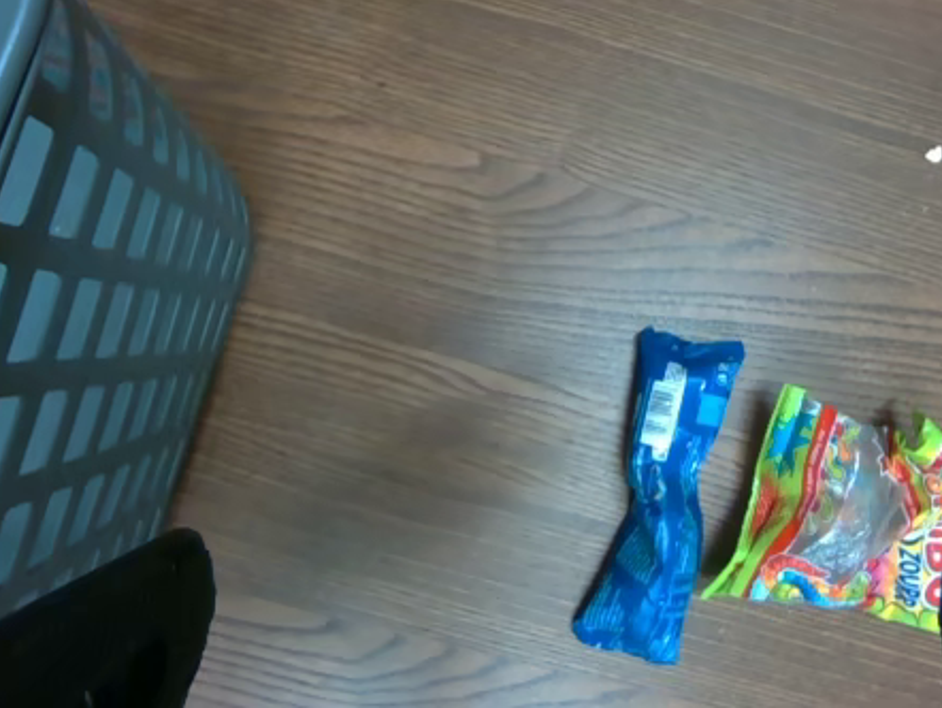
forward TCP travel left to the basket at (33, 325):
11.0 cm
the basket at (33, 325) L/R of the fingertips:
left
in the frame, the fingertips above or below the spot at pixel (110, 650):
above
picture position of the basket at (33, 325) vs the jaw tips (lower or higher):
higher
